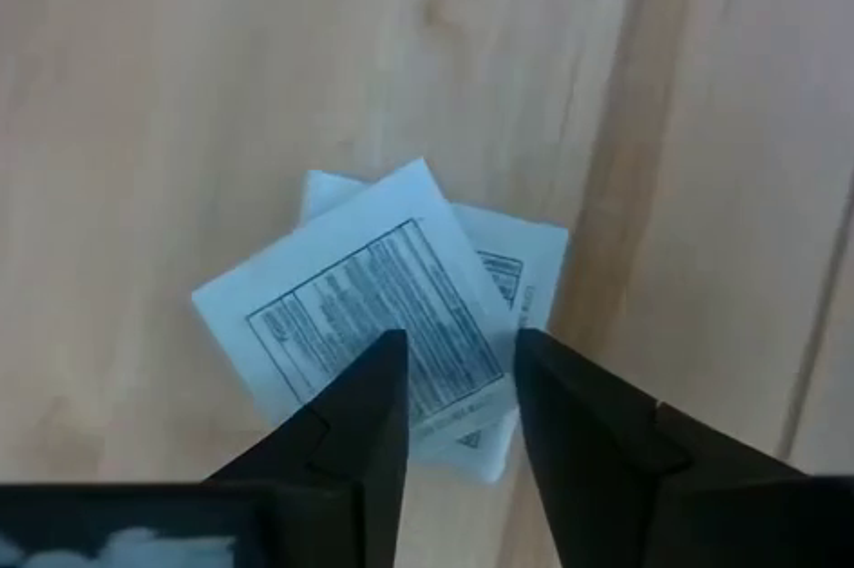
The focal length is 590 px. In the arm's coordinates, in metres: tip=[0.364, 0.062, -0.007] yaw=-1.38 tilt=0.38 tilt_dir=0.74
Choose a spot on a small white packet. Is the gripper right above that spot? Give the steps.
Small white packet: at (373, 272)
Spot straight below the gripper: (478, 364)
Offset right in the picture ≈ -0.019 m
Offset up in the picture ≈ 0.017 m
Picture right, in the arm's axes = (cos(yaw), sin(yaw)) = (cos(-1.38), sin(-1.38)) = (0.190, -0.982)
Picture up, in the arm's axes = (-sin(yaw), cos(yaw)) = (0.982, 0.190)
Move = offset right * picture right + offset up * picture up = -0.019 * (0.190, -0.982) + 0.017 * (0.982, 0.190) = (0.013, 0.022) m
Target = tip + move = (0.364, 0.062) + (0.013, 0.022) = (0.377, 0.084) m
Length of the move = sqrt(0.013^2 + 0.022^2) = 0.026 m
Lined up (within 0.02 m)? 0.026 >= 0.02, so no
